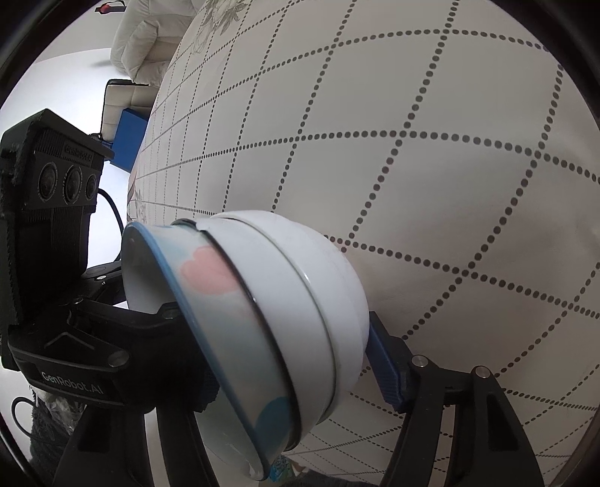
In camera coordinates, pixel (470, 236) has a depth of 2.9 inches.
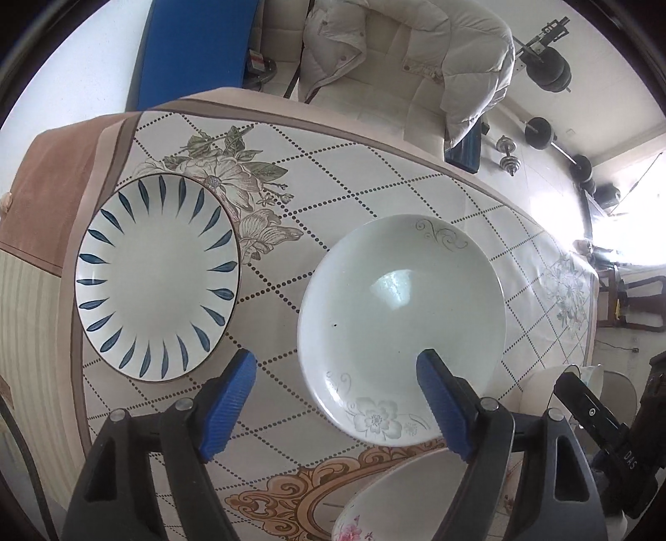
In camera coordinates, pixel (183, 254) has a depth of 7.8 inches.
